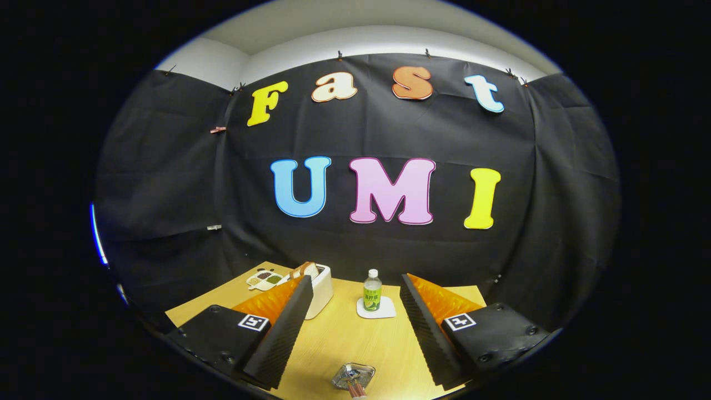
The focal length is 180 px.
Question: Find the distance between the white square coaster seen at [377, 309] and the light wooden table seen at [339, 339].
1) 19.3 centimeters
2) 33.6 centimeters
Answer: 1) 19.3 centimeters

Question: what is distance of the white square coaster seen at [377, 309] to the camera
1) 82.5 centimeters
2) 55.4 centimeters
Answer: 2) 55.4 centimeters

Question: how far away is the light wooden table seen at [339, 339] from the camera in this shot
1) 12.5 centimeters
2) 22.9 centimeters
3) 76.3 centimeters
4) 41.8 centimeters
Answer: 4) 41.8 centimeters

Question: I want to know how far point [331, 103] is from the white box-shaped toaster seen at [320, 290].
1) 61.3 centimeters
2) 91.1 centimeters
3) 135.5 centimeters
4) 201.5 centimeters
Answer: 2) 91.1 centimeters

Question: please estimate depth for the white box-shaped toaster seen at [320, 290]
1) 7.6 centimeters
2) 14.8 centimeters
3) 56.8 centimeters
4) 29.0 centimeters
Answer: 3) 56.8 centimeters

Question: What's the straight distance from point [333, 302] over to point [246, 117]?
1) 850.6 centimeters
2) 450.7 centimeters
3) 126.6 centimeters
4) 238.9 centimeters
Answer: 3) 126.6 centimeters

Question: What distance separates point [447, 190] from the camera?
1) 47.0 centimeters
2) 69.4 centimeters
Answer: 2) 69.4 centimeters

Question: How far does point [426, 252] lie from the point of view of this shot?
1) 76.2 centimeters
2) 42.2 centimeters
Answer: 1) 76.2 centimeters

